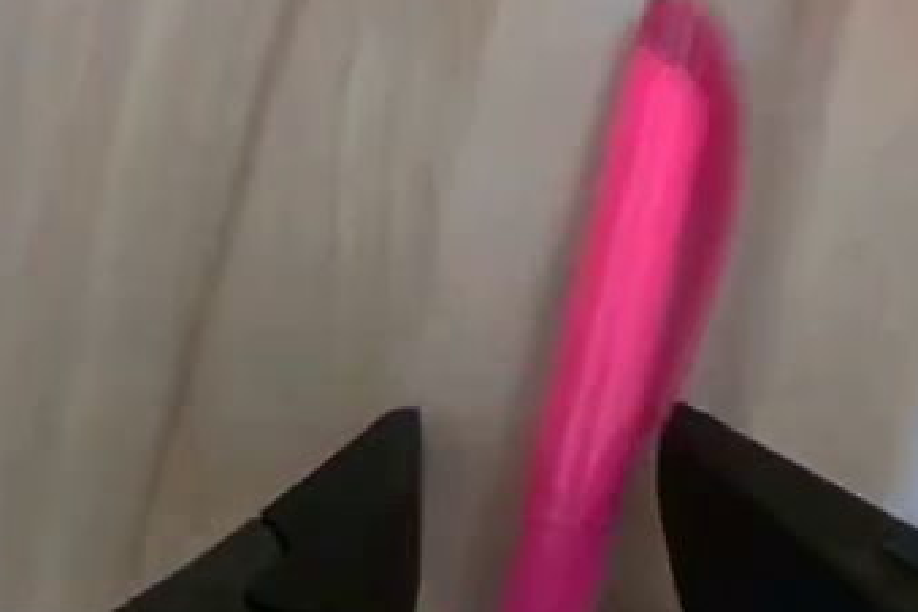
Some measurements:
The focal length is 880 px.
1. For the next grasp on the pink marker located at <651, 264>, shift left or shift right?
Right.
